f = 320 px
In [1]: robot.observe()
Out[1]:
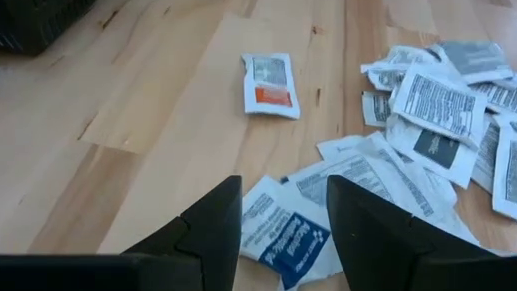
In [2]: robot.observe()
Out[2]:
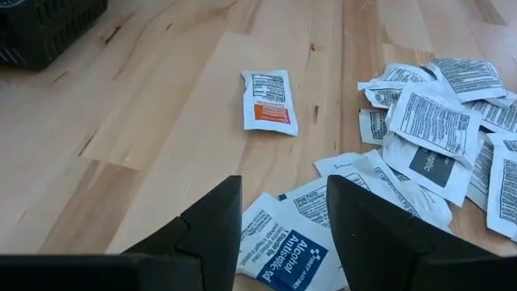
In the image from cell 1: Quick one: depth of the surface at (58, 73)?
19.8 cm
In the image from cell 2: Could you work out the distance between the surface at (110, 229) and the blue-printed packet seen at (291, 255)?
8.1 cm
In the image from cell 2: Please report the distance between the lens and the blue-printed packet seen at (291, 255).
13.9 cm
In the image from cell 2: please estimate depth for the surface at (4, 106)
18.7 cm
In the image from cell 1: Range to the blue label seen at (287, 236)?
13.7 cm
